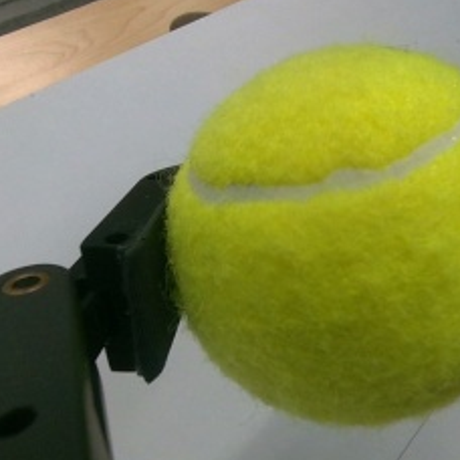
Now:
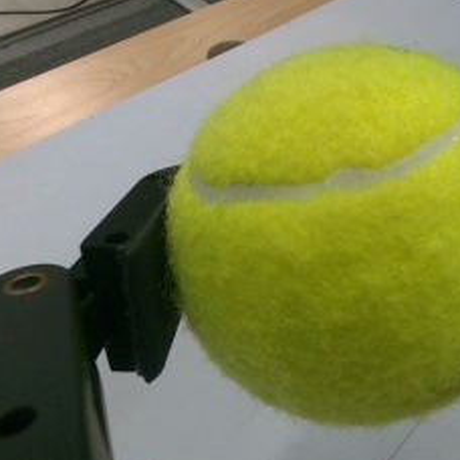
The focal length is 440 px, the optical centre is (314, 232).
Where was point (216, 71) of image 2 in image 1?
[180, 45]
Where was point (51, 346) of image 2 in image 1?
on the gripper
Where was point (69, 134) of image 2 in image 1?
[4, 114]
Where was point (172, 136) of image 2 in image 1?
[125, 117]
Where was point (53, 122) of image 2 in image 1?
out of view
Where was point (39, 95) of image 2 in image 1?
out of view
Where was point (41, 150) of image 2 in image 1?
out of view
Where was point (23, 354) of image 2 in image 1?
on the gripper
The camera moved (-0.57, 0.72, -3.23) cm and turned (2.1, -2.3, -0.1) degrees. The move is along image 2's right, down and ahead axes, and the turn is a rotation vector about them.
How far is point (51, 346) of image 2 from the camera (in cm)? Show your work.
Match in image 1: it moves with the camera, so can't triangulate
Depth: about 6.1 cm
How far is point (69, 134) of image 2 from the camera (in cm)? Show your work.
Match in image 1: (4, 114)
Lens distortion: small
Without the rotation = (4, 114) rotated by (-2.1, 2.3, 0.1) degrees = (32, 134)
Parallax in x = 32 - 69 = -37 px
Pixels from centre = 32 - 314 = -282 px
Depth = (focal length * move right - pixels from centre * move ahead) / parallax = (440 * (-0.57) - (-282) * (-3.23)) / (-37) = (-250.8 - 910.86) / (-37) = -1161.66 / (-37) = 31.4 cm
